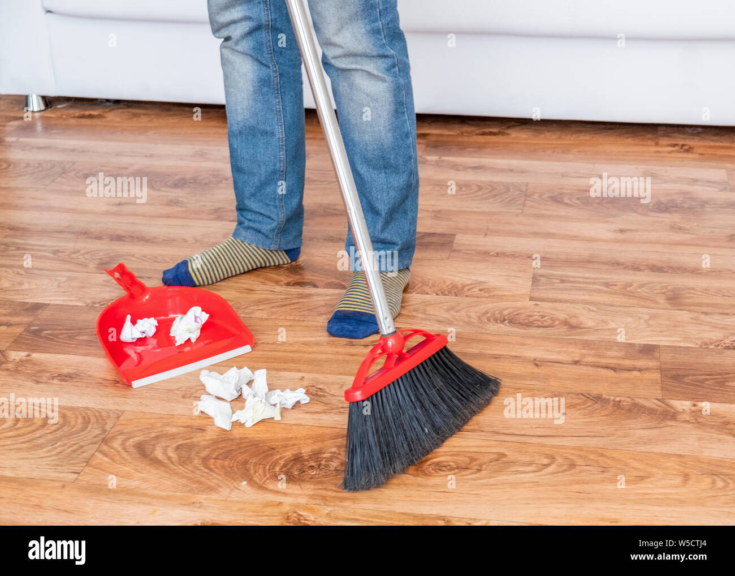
Euclidean distance the white strip at bottom seen at (191, 367) to the blue and yellow striped sock seen at (225, 263): 0.32 m.
camera-to-red dustpan seen at (160, 343) distance: 2.13 m.
the red broom head seen at (392, 361) depth value: 1.85 m.
